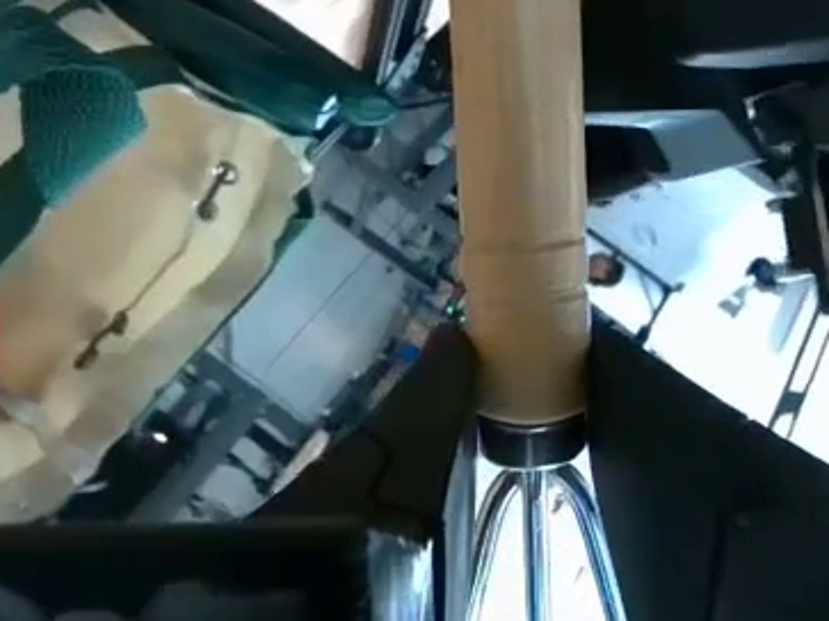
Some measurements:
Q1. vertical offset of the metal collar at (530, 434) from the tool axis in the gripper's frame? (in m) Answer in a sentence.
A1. The metal collar at (530, 434) is 0.003 meters down.

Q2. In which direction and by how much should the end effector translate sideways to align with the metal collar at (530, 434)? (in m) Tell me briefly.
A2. Roughly 0.003 meters to the left.

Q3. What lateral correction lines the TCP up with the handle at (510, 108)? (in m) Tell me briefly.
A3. Maybe 0.006 meters to the left.

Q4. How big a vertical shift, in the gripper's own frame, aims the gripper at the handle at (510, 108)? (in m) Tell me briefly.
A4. About 0.037 meters up.

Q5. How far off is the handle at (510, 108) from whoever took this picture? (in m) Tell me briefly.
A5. Depth: 0.100 meters.

